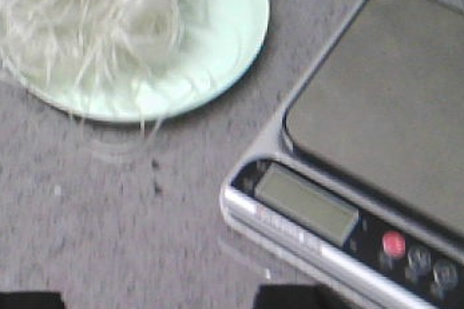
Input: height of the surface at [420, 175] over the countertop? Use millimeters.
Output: 36 millimeters.
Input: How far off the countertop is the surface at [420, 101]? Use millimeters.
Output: 36 millimeters.
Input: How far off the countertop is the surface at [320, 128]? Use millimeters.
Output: 36 millimeters.
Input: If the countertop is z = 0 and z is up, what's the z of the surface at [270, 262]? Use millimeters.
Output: 0 millimeters.
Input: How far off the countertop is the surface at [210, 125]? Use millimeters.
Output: 0 millimeters.
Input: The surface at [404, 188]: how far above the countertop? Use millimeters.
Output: 35 millimeters.
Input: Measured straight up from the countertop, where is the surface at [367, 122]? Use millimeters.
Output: 36 millimeters.
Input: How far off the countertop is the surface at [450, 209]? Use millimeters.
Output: 35 millimeters.
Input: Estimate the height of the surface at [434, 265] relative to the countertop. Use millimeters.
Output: 22 millimeters.
